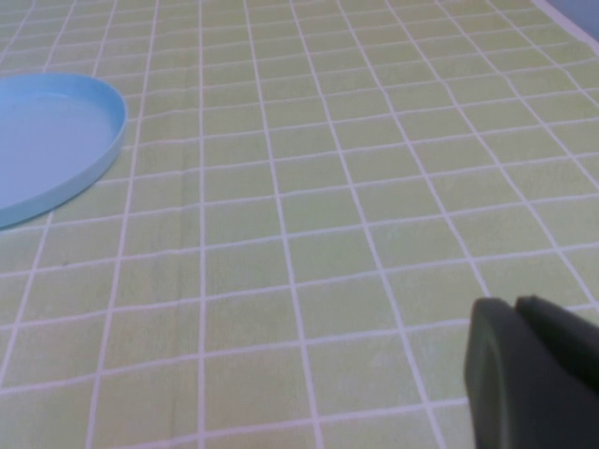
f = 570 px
Could you tell me how far apart the surface at (x=530, y=260) and the surface at (x=392, y=70) really are in centimeters?
24.0

Of the surface at (x=509, y=421) and the surface at (x=165, y=331), which sits deeper in the scene?
surface at (x=165, y=331)

Let me know the depth of the surface at (x=392, y=70). Report lengths in centimeters.
48.9

